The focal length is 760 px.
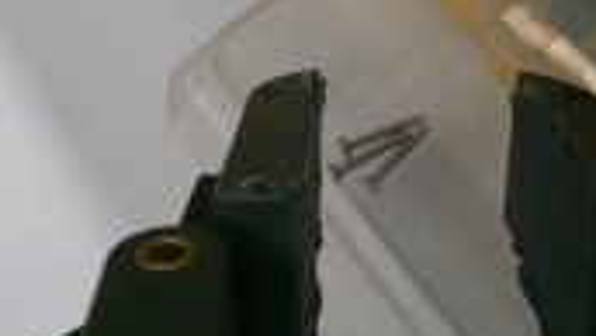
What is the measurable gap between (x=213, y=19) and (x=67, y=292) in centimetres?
9.5

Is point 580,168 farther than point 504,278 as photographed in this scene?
No

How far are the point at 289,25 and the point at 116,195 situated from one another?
0.113 m

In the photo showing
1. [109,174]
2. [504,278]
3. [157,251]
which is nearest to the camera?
[157,251]

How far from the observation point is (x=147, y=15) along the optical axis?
249 millimetres

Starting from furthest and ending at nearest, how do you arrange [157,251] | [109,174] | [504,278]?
[109,174] > [504,278] > [157,251]

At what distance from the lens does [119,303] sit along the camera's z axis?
6.5 cm

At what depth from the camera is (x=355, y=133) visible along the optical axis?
0.753 feet

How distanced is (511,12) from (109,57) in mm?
131

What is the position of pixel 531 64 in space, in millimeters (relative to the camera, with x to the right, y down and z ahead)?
(62, -28, 194)

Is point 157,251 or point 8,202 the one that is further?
point 8,202

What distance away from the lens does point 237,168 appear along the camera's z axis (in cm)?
7.8

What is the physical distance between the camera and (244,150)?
0.269 feet

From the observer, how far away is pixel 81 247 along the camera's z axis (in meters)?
0.231

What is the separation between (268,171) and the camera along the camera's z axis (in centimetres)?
7.8

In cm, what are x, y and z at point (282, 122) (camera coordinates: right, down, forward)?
(-0.2, -0.5, 8.8)

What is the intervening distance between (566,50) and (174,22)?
13.0 centimetres

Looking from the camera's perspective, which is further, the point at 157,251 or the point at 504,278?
the point at 504,278

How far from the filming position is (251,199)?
7.4 cm

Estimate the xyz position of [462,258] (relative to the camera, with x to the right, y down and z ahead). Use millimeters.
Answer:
(47, 25, 217)

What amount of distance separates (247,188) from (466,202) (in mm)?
155

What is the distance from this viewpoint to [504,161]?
222 millimetres

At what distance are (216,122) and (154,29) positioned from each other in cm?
13.4
